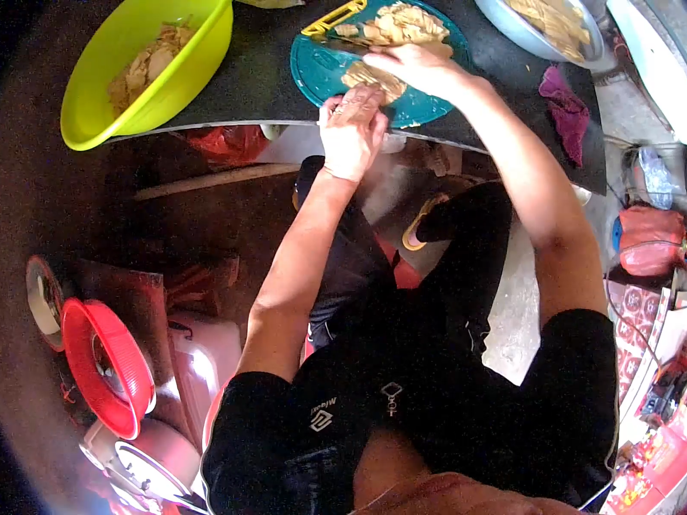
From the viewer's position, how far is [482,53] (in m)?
0.326

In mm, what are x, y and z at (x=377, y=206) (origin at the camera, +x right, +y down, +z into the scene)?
(129, -198, 1001)

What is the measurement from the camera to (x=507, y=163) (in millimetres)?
229

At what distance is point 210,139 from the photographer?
59.0cm

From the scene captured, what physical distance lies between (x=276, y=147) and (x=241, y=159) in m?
0.112

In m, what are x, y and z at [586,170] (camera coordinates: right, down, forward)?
(0.464, -0.170, 0.325)

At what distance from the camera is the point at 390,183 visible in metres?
0.984

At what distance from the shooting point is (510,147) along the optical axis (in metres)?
0.215

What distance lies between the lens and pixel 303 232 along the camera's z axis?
0.348 m

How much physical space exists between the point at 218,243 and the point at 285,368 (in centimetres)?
73.2

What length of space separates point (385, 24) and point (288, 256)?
39.9 centimetres

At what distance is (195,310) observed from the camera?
0.806 meters

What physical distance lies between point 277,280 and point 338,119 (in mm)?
229

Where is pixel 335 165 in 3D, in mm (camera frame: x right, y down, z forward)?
(-12, -127, 350)

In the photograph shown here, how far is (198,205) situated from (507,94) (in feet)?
3.060

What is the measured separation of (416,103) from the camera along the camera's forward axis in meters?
0.331

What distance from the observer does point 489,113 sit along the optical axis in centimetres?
21.8
